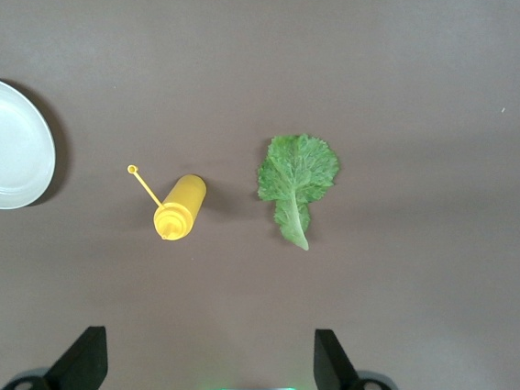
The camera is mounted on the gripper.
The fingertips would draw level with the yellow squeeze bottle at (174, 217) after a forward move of 25 centimeters.
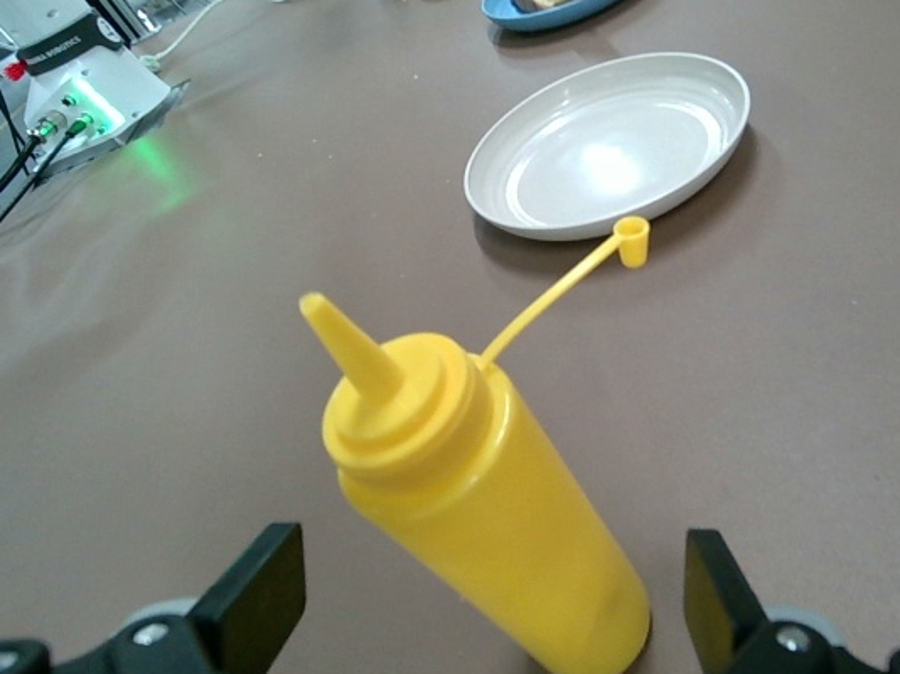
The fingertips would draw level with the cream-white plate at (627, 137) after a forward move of 32 centimeters.
